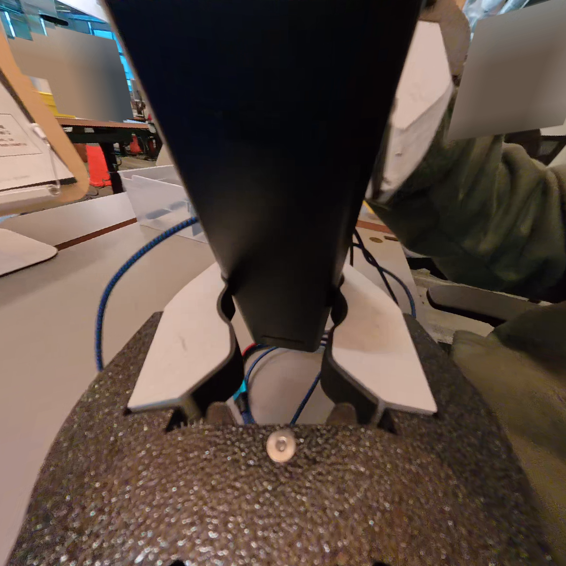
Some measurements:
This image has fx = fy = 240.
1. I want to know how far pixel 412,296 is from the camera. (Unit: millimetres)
About 407 mm from the camera.
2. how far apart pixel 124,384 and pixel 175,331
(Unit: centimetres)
approx 2.1 cm
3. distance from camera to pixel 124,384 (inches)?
Its depth is about 2.5 in.
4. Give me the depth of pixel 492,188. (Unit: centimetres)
Pixel 492,188 sits about 22.1 cm away.
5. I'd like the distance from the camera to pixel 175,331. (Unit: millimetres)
Maybe 81 mm.
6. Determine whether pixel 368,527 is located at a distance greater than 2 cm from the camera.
yes
